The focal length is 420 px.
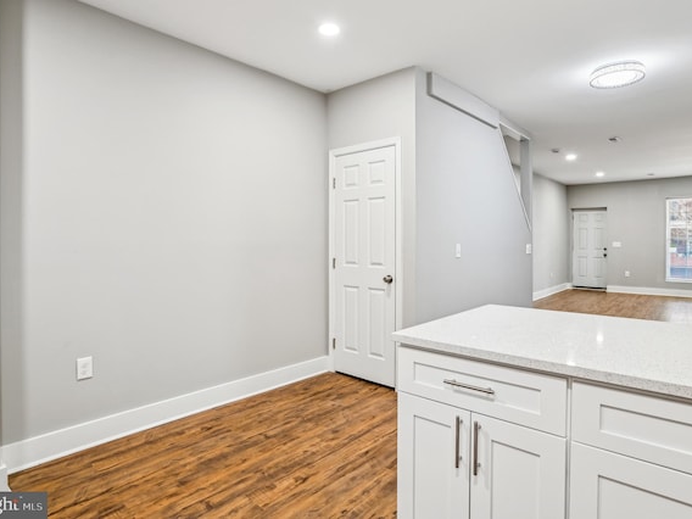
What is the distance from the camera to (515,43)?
305 cm

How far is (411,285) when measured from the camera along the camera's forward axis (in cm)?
342

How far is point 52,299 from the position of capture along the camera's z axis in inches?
94.3

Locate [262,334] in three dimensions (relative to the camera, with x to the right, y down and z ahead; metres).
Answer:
(-0.68, 0.61, 3.48)

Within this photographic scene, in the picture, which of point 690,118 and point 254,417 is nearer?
point 254,417

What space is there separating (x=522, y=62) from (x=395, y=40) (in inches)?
44.7

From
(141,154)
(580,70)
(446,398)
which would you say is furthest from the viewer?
(580,70)

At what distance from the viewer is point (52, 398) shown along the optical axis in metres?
2.39

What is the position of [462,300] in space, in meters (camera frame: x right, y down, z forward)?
(1.11, 0.39, 4.00)

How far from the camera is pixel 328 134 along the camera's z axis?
13.1 feet

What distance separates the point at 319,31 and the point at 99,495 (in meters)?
2.96

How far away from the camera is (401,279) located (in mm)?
3475

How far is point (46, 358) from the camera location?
2374 mm

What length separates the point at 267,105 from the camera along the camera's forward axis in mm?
3524

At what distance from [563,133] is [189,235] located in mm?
4944

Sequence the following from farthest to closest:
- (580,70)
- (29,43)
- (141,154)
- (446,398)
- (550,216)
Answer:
1. (550,216)
2. (580,70)
3. (141,154)
4. (29,43)
5. (446,398)

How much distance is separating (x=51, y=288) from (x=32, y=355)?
0.37m

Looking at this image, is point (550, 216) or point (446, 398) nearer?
point (446, 398)

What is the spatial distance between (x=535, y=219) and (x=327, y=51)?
668 centimetres

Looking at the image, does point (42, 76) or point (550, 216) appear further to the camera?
point (550, 216)

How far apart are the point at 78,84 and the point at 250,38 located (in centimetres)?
113

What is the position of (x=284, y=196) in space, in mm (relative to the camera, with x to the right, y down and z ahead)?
(-526, -538, 3651)

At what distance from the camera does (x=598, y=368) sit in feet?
3.78
